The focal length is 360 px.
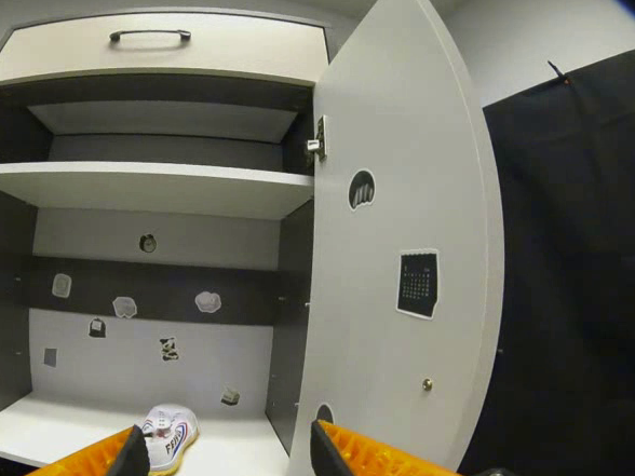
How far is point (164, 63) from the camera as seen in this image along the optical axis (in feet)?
1.508

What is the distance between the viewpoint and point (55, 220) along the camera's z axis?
641 mm

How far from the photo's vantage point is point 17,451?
293 mm

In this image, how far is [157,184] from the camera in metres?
0.506

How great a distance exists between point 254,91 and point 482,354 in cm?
55.7

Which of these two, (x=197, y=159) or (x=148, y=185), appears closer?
(x=148, y=185)

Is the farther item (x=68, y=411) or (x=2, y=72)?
(x=68, y=411)

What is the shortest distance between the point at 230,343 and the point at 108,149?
2.022 feet

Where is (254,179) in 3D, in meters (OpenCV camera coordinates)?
(-0.091, -0.099, 0.506)

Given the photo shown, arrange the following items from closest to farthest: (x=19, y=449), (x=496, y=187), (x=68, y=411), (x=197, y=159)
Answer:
(x=496, y=187)
(x=19, y=449)
(x=68, y=411)
(x=197, y=159)

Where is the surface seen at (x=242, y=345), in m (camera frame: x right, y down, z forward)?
(-0.170, 0.290, 0.773)

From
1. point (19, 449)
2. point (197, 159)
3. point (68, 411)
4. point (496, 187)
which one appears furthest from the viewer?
point (197, 159)

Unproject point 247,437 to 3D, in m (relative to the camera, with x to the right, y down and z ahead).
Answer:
(-0.115, 0.453, 0.582)

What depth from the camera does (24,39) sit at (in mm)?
386

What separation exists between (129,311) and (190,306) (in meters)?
0.144

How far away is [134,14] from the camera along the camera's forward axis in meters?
0.466

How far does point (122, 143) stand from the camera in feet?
2.359

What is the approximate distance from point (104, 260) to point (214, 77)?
510mm

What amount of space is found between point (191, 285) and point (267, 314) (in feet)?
0.643

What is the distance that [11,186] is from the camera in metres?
0.439

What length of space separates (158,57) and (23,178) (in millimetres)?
324

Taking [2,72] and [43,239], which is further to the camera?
[43,239]

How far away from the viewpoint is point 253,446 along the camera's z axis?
1.803 feet
